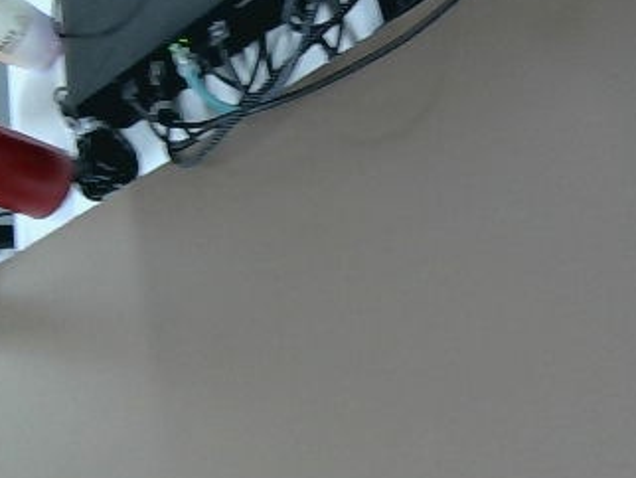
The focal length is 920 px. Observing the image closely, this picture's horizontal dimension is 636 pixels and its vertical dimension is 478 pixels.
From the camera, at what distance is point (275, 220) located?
0.562m

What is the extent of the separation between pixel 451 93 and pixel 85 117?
34.1 cm

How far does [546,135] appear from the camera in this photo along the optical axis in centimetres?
46.3

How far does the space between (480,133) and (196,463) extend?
24.8 centimetres

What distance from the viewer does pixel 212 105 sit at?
0.643 metres

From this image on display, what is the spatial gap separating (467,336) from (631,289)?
0.087 meters

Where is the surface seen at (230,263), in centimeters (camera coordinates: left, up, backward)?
(5.3, -1.5, -57.5)

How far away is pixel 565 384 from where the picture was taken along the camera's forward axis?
0.415m

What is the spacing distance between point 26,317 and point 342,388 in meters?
0.294

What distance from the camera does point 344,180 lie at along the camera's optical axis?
53.8cm

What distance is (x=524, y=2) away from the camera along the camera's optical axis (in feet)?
1.638

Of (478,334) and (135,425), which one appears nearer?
(478,334)

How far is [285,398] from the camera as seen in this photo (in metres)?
0.518

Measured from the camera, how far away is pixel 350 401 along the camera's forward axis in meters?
0.490

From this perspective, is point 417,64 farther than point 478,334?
Yes

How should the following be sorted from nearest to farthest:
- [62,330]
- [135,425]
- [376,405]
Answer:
[376,405], [135,425], [62,330]

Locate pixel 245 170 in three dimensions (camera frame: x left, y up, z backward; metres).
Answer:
(0.045, 0.043, -0.592)

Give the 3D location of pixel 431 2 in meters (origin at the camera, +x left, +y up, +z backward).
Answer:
(-0.065, 0.136, -0.523)

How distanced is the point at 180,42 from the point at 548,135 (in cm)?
30.2

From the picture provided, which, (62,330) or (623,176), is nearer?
(623,176)

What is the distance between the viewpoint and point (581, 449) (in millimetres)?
402

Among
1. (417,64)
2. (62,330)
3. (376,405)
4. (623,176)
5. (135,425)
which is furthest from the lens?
(62,330)

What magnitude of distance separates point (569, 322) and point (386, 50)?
0.202 metres
